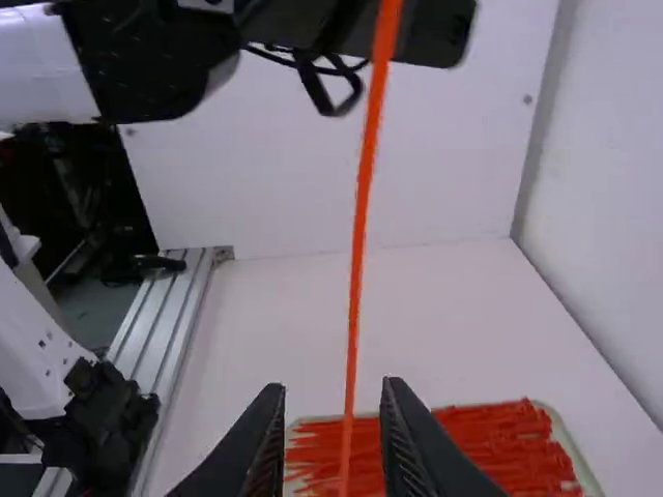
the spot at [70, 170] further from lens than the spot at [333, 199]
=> Yep
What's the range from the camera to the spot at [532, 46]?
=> 69.6 cm
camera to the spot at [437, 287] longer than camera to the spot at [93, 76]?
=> Yep
